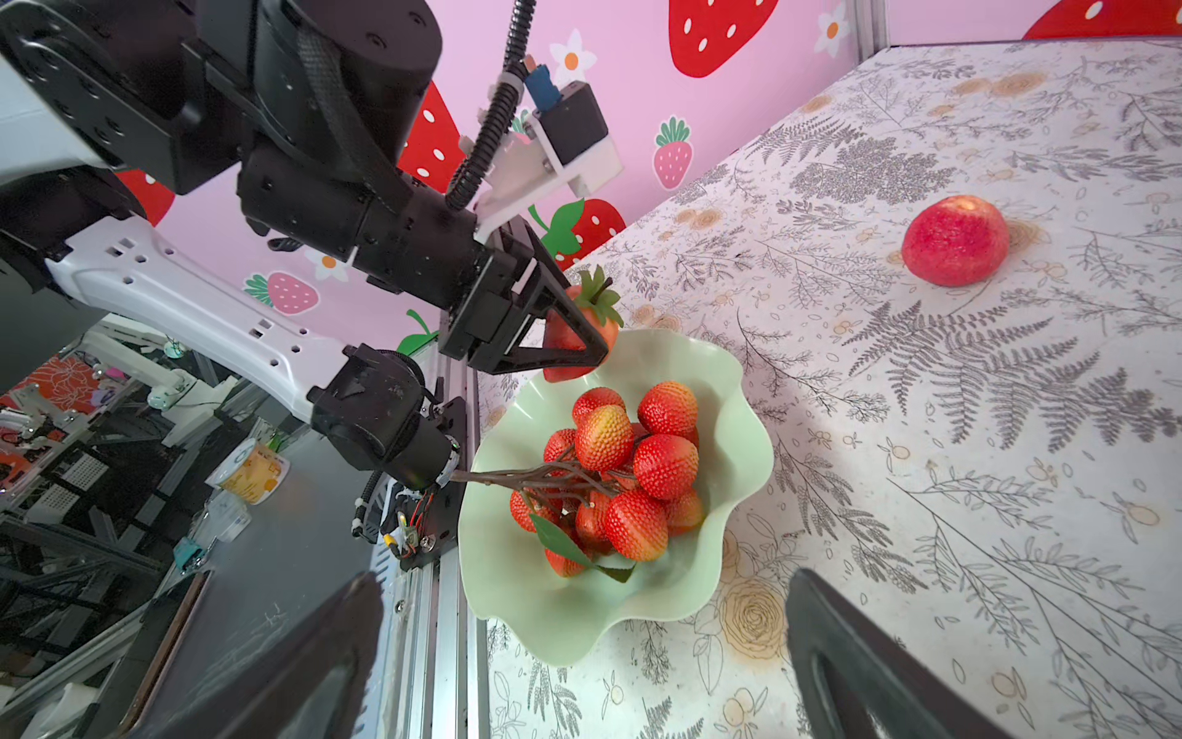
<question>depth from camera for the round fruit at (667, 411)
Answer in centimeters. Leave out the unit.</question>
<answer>27.3</answer>
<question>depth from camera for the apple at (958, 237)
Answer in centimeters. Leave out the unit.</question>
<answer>27.1</answer>
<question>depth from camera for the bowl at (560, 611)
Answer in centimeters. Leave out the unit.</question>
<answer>25.1</answer>
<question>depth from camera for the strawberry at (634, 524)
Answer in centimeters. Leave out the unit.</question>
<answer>24.0</answer>
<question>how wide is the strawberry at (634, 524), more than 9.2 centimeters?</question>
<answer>no</answer>
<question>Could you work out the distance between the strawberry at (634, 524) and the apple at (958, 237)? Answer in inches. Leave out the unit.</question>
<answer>10.8</answer>
